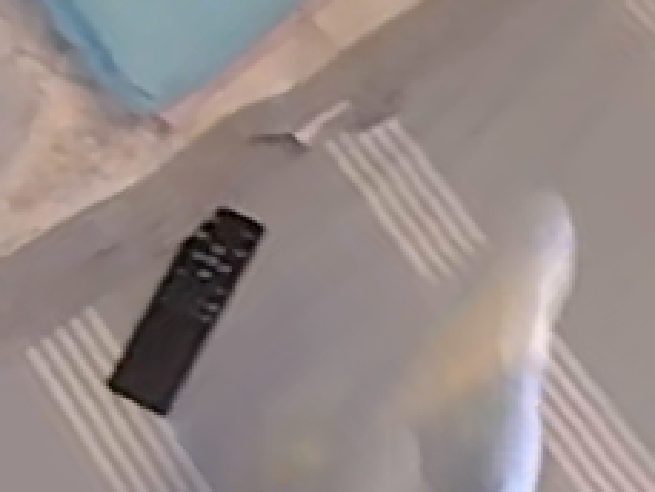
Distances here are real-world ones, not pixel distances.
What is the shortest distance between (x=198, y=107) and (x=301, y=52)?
73 mm

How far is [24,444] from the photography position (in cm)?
95.1

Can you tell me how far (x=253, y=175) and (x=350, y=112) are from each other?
75mm

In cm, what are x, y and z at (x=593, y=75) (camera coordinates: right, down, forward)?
(16.8, -10.9, 108.9)

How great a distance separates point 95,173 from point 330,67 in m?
0.157

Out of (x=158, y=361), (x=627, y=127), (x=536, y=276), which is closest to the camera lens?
(x=536, y=276)

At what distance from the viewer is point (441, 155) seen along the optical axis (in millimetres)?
1065

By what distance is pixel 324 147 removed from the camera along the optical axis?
41.06 inches

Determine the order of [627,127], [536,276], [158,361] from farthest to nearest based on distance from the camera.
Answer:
[627,127], [158,361], [536,276]

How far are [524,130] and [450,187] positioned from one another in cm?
6.1

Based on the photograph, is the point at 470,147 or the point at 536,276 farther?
the point at 470,147

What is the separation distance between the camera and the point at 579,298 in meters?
1.102

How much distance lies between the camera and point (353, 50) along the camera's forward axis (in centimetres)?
99.5

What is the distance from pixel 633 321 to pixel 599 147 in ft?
0.386

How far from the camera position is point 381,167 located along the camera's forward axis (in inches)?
41.49

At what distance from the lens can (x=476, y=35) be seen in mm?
1079

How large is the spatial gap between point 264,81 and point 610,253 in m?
0.271

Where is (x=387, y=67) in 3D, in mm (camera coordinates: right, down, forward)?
(37, -112, 1050)

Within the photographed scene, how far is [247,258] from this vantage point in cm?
100.9

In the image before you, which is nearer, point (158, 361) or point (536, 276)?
point (536, 276)

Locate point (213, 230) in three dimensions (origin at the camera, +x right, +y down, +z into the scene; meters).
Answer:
(-0.070, -0.010, 1.016)

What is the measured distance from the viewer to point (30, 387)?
0.969 meters
